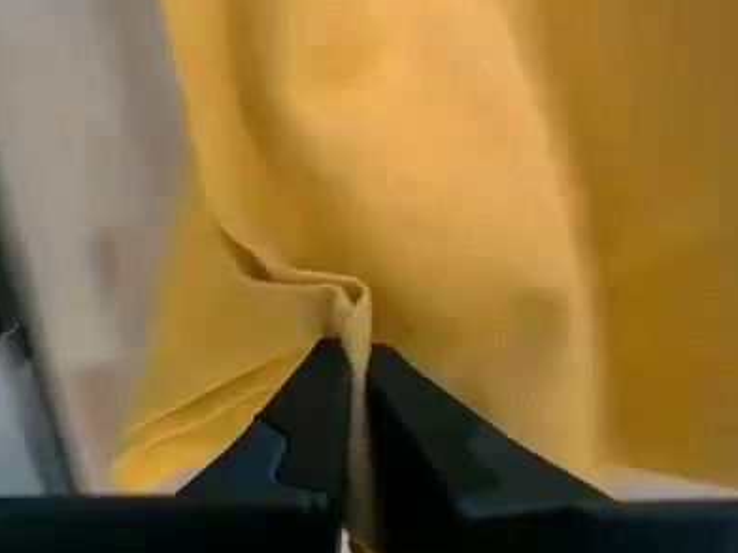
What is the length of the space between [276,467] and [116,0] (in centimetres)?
19.8

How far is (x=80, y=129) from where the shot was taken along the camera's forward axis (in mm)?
223

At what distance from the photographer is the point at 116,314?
9.39 inches

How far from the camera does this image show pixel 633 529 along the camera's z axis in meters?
0.037

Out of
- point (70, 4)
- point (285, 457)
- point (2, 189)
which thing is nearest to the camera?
point (285, 457)

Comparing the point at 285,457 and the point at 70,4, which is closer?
the point at 285,457

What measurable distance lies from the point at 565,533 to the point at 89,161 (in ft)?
0.746

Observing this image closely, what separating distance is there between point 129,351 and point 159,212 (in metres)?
0.063

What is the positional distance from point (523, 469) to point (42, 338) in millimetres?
257

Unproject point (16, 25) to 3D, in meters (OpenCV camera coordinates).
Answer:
(-0.140, -0.100, 0.225)

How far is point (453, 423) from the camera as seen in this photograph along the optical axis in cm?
7.5

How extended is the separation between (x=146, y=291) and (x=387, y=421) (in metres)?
0.172

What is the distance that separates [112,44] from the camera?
0.680ft

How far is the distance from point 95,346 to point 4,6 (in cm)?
14.2

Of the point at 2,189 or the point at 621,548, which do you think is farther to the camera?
the point at 2,189

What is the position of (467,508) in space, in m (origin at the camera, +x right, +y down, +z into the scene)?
(0.009, 0.021, 0.058)

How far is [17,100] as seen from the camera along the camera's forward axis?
234 mm

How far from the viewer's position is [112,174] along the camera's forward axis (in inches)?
8.73

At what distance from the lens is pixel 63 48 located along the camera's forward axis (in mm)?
218

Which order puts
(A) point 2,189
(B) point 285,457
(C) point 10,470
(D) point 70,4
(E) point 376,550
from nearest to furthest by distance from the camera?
(B) point 285,457 < (E) point 376,550 < (D) point 70,4 < (A) point 2,189 < (C) point 10,470

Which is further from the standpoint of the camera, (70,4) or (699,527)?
(70,4)

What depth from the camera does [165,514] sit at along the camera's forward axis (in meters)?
0.033

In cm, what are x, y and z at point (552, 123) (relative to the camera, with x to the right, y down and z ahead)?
(4.3, -3.7, 15.2)
